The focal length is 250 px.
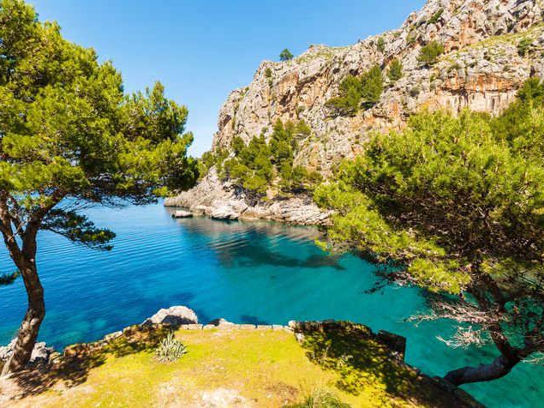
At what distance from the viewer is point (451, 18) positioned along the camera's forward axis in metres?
65.7

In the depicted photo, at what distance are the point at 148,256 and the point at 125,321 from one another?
18117mm

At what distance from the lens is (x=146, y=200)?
1023cm

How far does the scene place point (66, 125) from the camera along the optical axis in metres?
6.70

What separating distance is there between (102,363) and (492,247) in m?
14.9

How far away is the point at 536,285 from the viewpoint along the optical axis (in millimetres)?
8031

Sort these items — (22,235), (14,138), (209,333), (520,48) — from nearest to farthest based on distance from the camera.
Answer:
1. (14,138)
2. (22,235)
3. (209,333)
4. (520,48)

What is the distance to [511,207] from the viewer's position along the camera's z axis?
7.38m

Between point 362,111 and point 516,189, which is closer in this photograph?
point 516,189

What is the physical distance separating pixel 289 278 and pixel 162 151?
22.1 meters

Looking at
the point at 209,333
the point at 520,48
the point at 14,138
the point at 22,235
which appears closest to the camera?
the point at 14,138

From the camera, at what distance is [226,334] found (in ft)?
39.4

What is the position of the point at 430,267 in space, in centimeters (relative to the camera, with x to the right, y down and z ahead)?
(462, 188, 757)

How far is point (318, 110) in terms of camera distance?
76.9 metres

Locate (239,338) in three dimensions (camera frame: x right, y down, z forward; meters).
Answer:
(-1.59, 6.35, 11.68)

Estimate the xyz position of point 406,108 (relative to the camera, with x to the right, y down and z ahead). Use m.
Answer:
(30.16, -21.63, 57.99)

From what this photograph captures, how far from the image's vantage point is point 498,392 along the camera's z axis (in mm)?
12591

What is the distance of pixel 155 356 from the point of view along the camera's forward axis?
394 inches

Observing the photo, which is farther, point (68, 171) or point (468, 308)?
point (468, 308)

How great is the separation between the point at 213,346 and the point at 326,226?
7352 millimetres

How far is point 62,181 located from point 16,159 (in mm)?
1922

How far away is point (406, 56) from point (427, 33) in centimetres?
766
